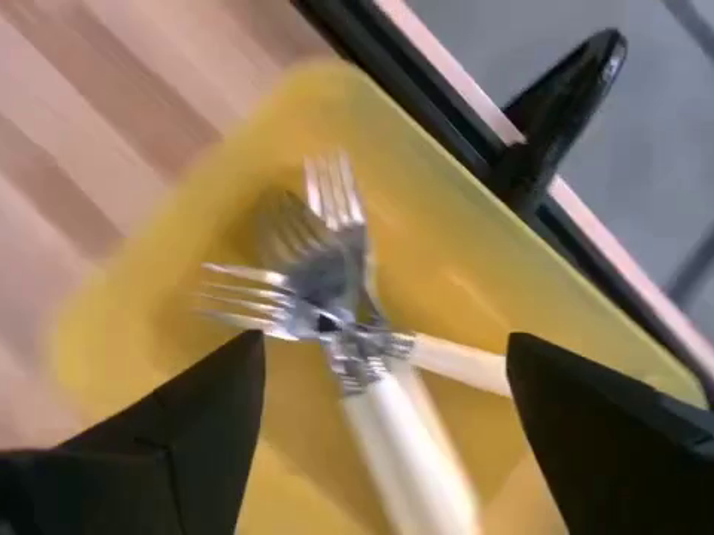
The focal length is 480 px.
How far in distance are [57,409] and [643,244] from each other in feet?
3.650

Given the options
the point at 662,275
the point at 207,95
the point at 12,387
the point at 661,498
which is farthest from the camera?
the point at 662,275

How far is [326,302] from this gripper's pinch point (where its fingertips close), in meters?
0.080

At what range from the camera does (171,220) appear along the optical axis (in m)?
0.196

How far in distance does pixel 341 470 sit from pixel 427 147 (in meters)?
0.135

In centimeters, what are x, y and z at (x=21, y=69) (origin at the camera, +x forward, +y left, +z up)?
(18.8, 13.4, 7.9)

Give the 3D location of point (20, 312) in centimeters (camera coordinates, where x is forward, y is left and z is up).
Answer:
(18.1, 12.8, -1.7)

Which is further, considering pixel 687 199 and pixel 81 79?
pixel 687 199

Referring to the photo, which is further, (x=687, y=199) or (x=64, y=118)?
(x=687, y=199)

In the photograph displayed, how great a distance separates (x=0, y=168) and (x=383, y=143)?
148 mm

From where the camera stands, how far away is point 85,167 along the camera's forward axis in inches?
7.48

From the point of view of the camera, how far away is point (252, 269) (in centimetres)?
19.5

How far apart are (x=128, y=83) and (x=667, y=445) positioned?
214 millimetres

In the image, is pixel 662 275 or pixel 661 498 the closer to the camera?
pixel 661 498

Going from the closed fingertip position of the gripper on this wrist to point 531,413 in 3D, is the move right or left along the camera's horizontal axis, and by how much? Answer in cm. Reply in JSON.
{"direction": "right", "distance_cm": 2.5}

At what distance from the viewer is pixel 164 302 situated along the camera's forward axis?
0.192 m

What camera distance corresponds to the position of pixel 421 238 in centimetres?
20.4

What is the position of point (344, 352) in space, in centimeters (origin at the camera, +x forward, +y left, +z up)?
(19.1, 0.5, -3.4)

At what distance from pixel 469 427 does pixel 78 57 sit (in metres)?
0.227

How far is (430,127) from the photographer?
215mm

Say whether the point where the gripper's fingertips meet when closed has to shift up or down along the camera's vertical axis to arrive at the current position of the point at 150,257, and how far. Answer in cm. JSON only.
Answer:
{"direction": "up", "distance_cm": 2.2}

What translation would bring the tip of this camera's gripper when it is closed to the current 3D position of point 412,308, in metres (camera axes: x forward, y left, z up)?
(0.105, -0.015, 0.000)

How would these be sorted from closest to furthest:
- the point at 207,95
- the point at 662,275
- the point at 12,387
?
1. the point at 12,387
2. the point at 207,95
3. the point at 662,275

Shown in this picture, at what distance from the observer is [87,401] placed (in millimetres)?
183

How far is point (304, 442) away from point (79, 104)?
0.542 feet

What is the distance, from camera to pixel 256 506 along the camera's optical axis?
0.194 meters

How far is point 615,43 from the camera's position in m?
0.190
